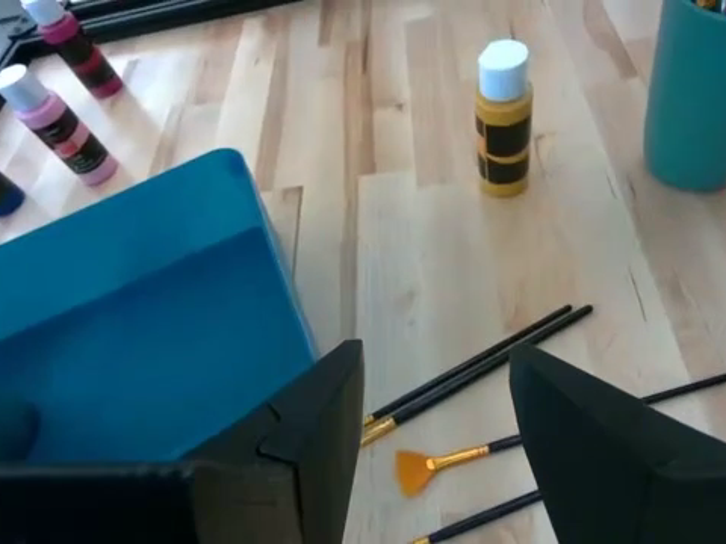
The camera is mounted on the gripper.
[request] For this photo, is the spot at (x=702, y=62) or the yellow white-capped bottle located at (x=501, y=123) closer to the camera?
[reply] The spot at (x=702, y=62)
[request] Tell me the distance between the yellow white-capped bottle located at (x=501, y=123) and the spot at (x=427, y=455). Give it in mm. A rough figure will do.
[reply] Approximately 189 mm
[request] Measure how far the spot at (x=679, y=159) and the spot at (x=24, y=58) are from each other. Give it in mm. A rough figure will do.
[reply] Approximately 688 mm
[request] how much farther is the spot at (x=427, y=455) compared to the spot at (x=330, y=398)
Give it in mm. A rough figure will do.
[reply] Approximately 173 mm
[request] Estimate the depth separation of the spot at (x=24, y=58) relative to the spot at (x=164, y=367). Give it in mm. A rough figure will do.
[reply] Approximately 272 mm
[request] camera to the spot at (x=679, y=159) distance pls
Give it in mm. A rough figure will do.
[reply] Approximately 282 mm
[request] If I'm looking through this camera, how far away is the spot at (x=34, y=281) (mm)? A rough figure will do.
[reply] Approximately 343 mm
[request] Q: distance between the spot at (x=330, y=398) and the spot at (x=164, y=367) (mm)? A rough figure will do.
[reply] Approximately 277 mm
